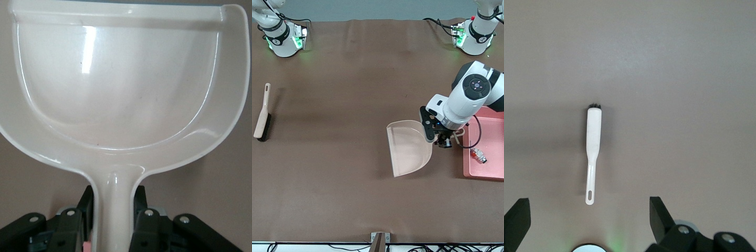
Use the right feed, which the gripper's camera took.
* **forward gap from the fingertips along the tool axis to the brush at pixel (591, 136):** 410 mm
